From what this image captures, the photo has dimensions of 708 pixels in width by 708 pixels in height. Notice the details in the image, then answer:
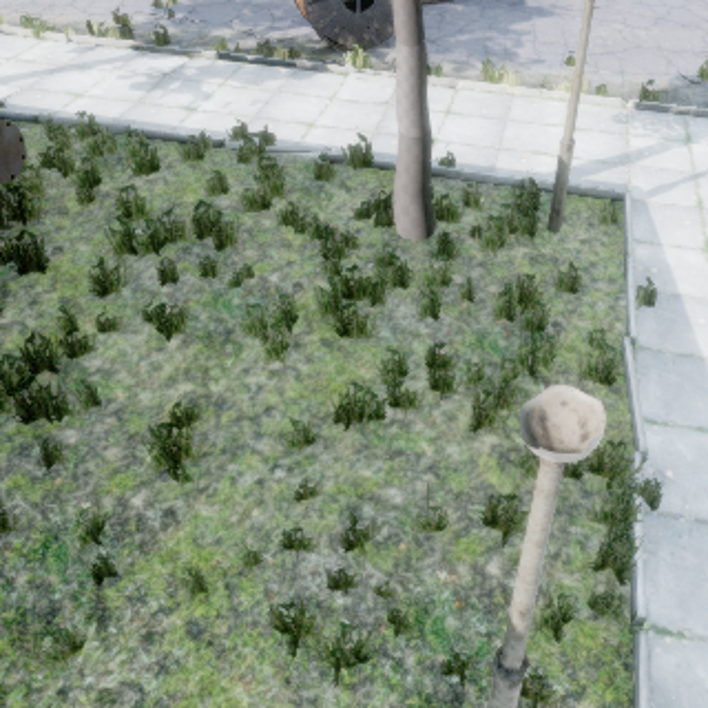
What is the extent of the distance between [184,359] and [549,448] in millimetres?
5522

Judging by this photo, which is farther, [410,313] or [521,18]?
[521,18]

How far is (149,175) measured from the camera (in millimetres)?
10192

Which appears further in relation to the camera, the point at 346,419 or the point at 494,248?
the point at 494,248

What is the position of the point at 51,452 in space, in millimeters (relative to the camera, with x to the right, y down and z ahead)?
(-2516, 775, 6732)

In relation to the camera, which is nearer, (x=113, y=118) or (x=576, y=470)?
(x=576, y=470)

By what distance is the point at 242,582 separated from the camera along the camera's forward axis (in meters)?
5.91

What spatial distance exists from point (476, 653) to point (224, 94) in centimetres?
984

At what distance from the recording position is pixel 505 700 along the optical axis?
4155 millimetres

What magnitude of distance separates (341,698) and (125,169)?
305 inches

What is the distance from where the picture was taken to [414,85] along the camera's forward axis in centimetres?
747

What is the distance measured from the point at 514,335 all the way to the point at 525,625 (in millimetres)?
4371

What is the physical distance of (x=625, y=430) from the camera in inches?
260

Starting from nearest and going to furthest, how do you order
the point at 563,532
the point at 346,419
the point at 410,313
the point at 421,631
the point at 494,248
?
the point at 421,631 < the point at 563,532 < the point at 346,419 < the point at 410,313 < the point at 494,248

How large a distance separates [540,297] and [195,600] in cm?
438

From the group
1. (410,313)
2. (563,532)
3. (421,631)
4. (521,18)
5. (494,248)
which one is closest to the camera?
(421,631)

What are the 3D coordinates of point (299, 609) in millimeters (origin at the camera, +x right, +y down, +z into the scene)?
(-325, 1745, 5399)

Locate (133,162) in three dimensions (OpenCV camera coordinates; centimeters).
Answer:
(-296, -269, 1003)

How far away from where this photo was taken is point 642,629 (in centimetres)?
536

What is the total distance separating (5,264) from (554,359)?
20.9ft

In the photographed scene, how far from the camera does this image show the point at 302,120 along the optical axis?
11.3 metres

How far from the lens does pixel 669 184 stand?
9557 mm

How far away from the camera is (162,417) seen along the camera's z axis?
711 centimetres
